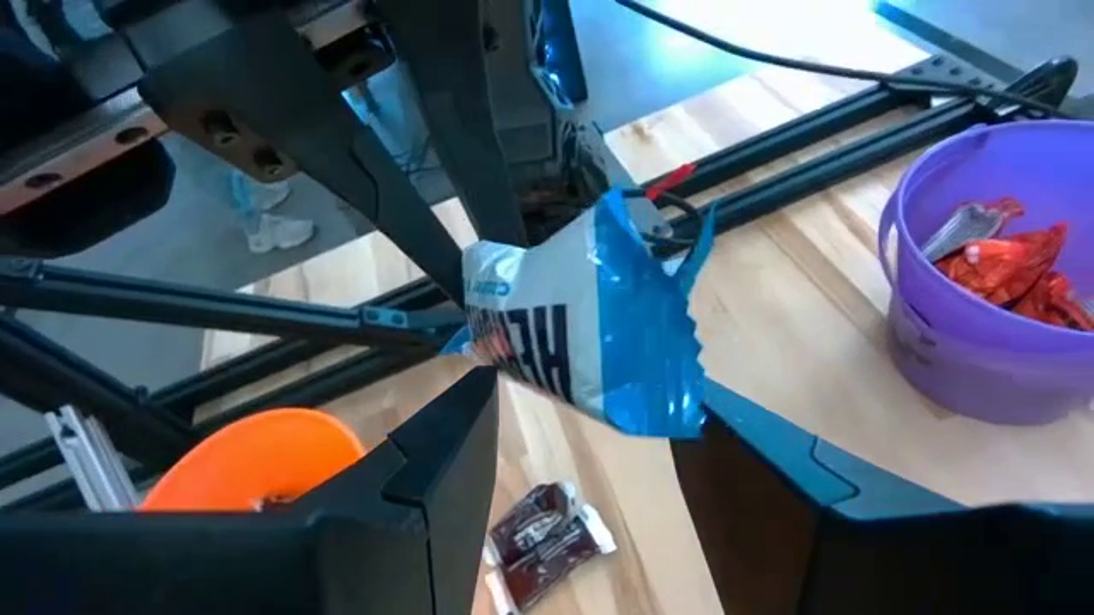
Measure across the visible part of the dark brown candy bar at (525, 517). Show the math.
Real size ≈ 2.4 cm
Opposite edges: (516, 505), (541, 538)
Size in the image = √((541 − 516)² + (538 − 505)²) = 41 px
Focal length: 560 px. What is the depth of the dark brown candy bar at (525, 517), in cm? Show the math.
Depth = focal length × real size ÷ size in the image = 560 × 2.4 ÷ 41 = 32.8 cm
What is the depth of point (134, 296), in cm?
33.8
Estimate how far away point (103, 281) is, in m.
0.331
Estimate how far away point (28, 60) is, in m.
0.105
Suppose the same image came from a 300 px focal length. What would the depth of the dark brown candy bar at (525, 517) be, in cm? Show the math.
Depth = focal length × real size ÷ size in the image = 300 × 2.4 ÷ 41 = 17.6 cm
